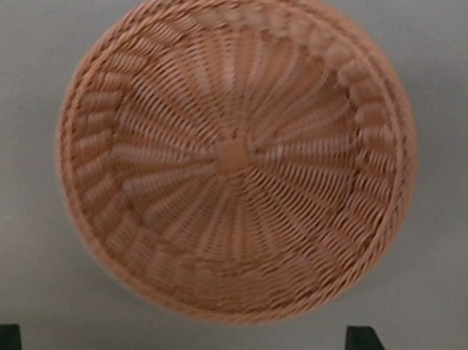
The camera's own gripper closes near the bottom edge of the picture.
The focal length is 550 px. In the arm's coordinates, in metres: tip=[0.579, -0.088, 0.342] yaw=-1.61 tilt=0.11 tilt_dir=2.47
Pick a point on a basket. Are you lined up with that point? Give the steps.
Basket: at (236, 153)
Going straight down, the gripper lands at: (236, 124)
Error right in the picture ≈ 0.000 m
Error up in the picture ≈ -0.026 m
Picture right, in the arm's axes = (cos(yaw), sin(yaw)) = (cos(-1.61), sin(-1.61)) = (-0.039, -0.999)
Picture up, in the arm's axes = (-sin(yaw), cos(yaw)) = (0.999, -0.039)
Move = error right × picture right + error up × picture up = 0.000 × (-0.039, -0.999) + (-0.026) × (0.999, -0.039) = (-0.026, 0.001) m
New position = tip + move = (0.579, -0.088) + (-0.026, 0.001) = (0.553, -0.087) m
Length of the move = √((-0.026)² + 0.001²) = 0.026 m
Lined up (within 0.02 m)? 0.026 ≥ 0.02, so no
